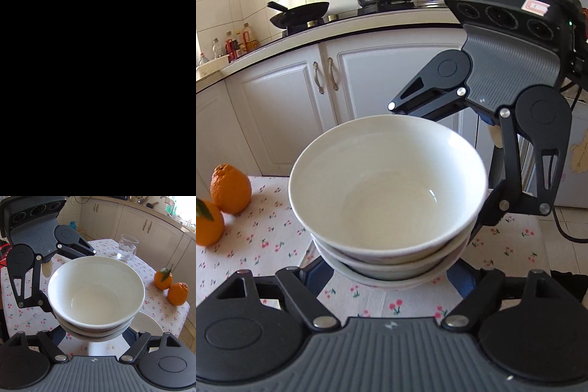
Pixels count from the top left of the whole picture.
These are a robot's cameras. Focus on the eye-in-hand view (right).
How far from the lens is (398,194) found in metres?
0.160

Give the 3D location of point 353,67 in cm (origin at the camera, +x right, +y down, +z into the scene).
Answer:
(-14.6, -49.0, 74.2)

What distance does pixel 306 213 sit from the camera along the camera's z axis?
10.8 centimetres

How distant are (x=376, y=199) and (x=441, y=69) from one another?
0.119 m

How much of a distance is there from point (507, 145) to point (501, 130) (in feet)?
0.041

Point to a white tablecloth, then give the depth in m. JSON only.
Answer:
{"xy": [252, 241], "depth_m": 0.292}

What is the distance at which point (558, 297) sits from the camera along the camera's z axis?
65 mm

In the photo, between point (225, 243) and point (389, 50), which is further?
point (389, 50)

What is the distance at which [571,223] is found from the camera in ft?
2.898

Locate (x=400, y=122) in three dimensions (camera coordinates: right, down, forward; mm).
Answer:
(6, -53, 155)

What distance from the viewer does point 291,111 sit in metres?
0.919

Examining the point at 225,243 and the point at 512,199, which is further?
the point at 225,243

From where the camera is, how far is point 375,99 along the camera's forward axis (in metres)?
0.822

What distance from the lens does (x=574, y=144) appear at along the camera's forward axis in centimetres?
71.2

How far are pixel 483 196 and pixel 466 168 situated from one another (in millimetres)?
35

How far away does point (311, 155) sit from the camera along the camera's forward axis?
0.441 ft

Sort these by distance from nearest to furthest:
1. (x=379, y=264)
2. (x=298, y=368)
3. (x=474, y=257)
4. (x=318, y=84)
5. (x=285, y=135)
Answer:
(x=298, y=368), (x=379, y=264), (x=474, y=257), (x=318, y=84), (x=285, y=135)

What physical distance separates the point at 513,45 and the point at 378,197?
151 mm
